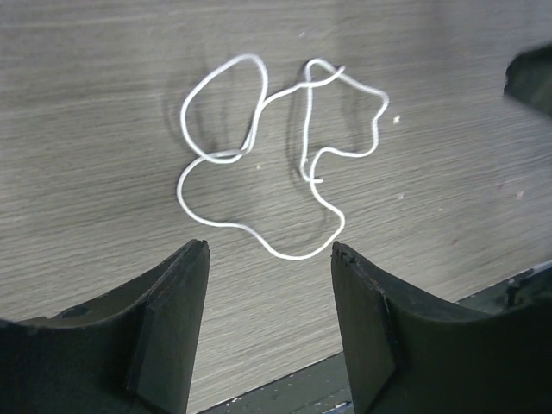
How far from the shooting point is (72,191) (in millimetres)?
179

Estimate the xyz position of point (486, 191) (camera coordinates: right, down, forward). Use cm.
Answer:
(19.6, -1.6, 31.5)

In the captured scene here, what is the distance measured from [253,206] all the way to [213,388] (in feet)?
0.46

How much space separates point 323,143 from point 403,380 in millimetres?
181

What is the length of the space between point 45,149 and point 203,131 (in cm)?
8.1

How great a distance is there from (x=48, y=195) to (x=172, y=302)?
123 mm

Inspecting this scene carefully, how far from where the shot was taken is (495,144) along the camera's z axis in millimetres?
303

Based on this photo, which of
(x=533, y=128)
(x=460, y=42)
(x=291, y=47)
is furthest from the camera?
(x=533, y=128)

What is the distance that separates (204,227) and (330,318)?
0.443 ft

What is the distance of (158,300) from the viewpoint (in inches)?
3.36

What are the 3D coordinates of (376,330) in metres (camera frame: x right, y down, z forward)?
(0.026, 0.031, 0.087)

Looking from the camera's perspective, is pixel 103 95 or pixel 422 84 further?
pixel 422 84

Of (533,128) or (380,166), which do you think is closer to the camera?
(380,166)

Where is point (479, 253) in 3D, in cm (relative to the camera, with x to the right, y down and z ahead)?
(20.3, 4.4, 33.6)

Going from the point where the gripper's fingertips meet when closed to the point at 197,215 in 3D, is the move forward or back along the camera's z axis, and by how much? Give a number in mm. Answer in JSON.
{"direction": "forward", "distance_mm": 61}

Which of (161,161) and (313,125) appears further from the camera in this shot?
(313,125)

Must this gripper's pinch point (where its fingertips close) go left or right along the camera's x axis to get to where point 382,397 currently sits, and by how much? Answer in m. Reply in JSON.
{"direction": "right", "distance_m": 0.030}

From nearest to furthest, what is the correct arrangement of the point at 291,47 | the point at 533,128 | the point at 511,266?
the point at 291,47, the point at 533,128, the point at 511,266

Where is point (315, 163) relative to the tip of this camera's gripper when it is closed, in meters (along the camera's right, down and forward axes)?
(0.028, -0.047, 0.067)

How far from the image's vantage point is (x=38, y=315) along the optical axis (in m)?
0.19

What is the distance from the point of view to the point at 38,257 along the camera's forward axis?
0.18m

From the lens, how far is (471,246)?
12.87 inches

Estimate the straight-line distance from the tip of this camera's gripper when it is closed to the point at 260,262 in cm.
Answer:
9.0

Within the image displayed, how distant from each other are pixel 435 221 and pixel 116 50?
0.888 feet

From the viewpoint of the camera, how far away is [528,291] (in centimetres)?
38.0

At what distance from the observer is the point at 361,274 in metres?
0.10

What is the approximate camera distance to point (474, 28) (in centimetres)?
25.9
